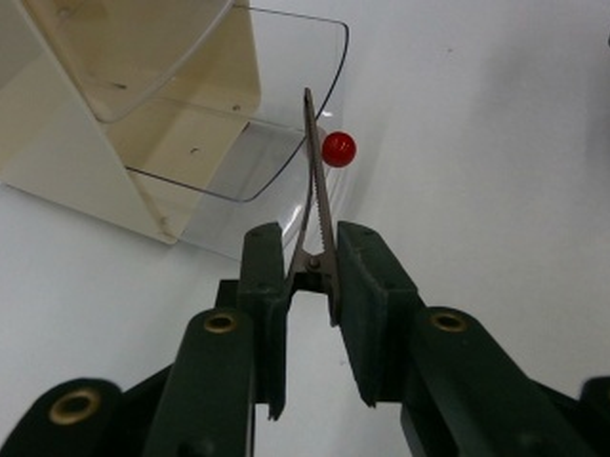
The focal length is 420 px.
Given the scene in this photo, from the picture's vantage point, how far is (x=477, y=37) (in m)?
0.342

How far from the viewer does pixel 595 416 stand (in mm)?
59

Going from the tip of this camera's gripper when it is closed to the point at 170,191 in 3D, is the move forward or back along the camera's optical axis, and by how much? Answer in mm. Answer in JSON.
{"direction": "forward", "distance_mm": 59}

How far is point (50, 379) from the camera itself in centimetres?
20.6

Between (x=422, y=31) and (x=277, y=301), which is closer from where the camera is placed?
(x=277, y=301)

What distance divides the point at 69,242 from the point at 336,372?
178 millimetres

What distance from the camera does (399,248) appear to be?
0.245 m

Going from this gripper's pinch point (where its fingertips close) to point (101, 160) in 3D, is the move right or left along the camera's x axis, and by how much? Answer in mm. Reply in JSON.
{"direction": "left", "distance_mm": 87}

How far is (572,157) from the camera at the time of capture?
0.275 metres

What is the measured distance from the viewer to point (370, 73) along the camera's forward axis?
1.071ft

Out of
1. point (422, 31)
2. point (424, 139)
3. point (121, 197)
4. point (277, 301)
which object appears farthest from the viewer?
point (422, 31)

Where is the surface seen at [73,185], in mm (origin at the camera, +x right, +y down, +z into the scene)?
(-120, -22, 205)

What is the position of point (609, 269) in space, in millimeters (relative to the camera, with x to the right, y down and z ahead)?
(163, 22, 234)

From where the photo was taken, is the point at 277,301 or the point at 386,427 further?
the point at 386,427

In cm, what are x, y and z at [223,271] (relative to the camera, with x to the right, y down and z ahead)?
(-4.7, 2.5, 23.4)

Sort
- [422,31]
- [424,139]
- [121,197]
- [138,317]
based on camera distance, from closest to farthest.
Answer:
[121,197] < [138,317] < [424,139] < [422,31]

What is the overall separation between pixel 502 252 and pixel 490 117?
4.24 inches

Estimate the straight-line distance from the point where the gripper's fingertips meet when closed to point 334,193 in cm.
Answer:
15.6

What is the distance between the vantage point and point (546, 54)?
0.326 m

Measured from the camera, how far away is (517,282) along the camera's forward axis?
23.1 centimetres

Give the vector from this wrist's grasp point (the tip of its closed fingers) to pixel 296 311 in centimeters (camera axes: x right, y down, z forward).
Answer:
(-0.6, 3.8, 11.2)

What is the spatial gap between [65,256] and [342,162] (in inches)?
6.91

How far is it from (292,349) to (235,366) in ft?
0.523

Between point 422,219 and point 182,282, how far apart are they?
147 millimetres

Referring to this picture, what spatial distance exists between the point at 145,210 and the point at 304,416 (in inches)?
4.91

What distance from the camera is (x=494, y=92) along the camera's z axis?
12.13 inches

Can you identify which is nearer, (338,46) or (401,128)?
(338,46)
